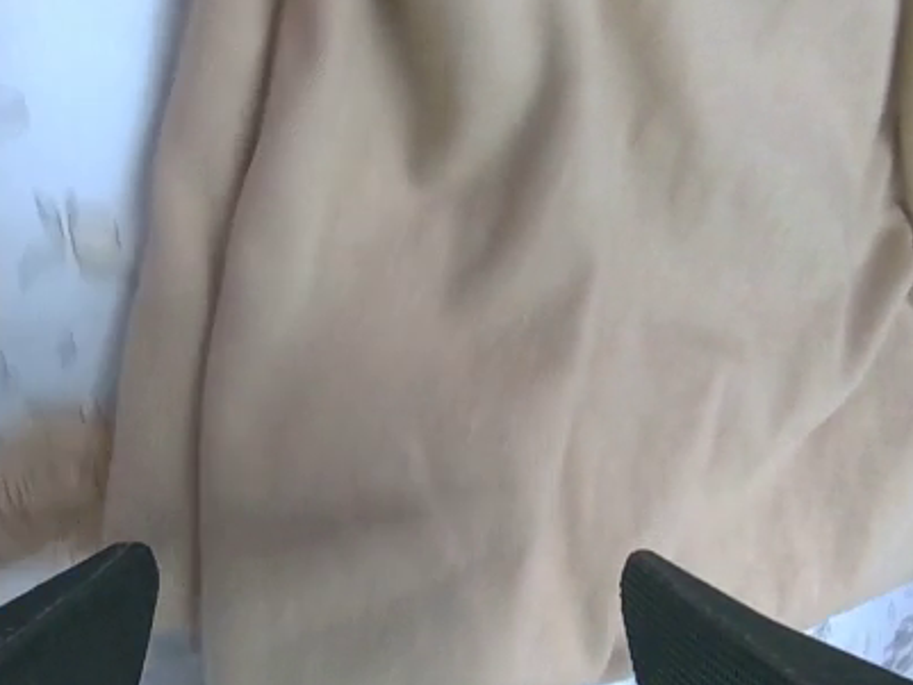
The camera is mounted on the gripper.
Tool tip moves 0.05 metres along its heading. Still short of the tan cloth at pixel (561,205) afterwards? yes
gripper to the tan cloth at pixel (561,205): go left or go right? right
